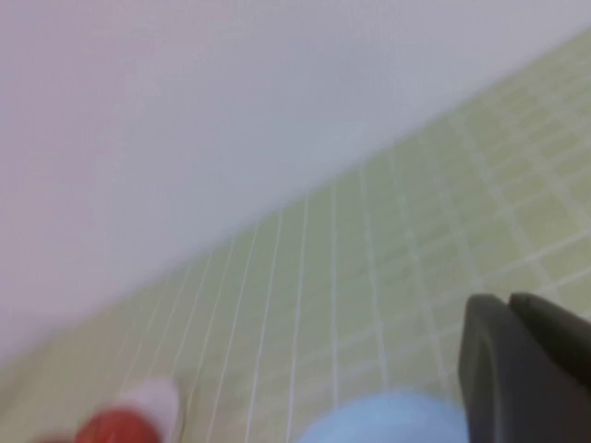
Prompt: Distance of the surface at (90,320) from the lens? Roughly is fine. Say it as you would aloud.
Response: One hundred four centimetres.

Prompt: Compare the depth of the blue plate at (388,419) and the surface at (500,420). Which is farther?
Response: The blue plate at (388,419).

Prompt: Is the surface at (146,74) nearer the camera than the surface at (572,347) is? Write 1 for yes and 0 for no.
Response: 0

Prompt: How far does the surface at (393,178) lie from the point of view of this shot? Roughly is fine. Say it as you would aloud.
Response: Seventy-eight centimetres.

